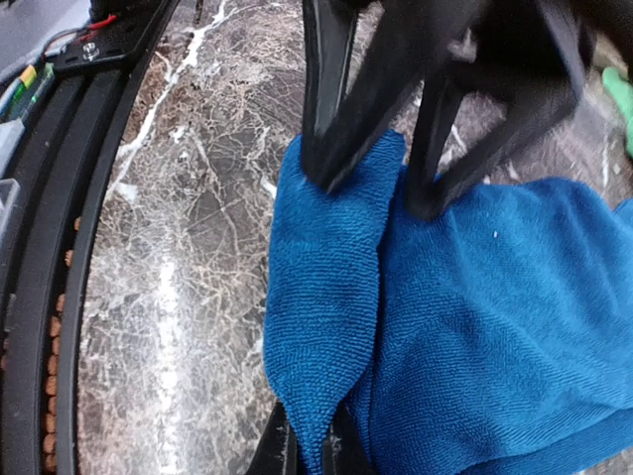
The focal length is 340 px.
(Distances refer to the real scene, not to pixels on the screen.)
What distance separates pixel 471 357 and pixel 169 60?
23.7 centimetres

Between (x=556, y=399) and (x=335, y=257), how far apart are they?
104 millimetres

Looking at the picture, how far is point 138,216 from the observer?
134 mm

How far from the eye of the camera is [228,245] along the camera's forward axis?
132 mm

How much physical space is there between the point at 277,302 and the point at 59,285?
0.104 metres

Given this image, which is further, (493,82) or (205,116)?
(205,116)

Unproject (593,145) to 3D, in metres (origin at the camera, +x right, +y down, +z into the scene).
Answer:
(0.232, -0.077, 0.212)

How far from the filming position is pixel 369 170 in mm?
104

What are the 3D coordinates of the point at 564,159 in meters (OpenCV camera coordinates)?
(0.175, -0.055, 0.193)

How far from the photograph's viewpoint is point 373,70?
7.1cm

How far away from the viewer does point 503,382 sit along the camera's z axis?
3.95 inches

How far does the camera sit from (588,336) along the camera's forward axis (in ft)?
0.389

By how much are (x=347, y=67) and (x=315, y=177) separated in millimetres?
37

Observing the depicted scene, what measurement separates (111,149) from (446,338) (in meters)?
0.177

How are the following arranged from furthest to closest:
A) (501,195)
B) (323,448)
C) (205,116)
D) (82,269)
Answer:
(205,116)
(501,195)
(82,269)
(323,448)

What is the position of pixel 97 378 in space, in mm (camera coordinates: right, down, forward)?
(-80, 52, 99)

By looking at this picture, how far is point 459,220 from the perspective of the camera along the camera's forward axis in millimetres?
138

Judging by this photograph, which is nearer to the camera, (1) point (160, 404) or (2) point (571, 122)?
(1) point (160, 404)

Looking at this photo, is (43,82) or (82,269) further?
(43,82)

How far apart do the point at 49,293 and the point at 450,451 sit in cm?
16.5

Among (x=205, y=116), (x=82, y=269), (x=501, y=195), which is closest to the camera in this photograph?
(x=82, y=269)

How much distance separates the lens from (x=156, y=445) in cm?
9.2

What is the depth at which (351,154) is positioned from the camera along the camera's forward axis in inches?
3.32
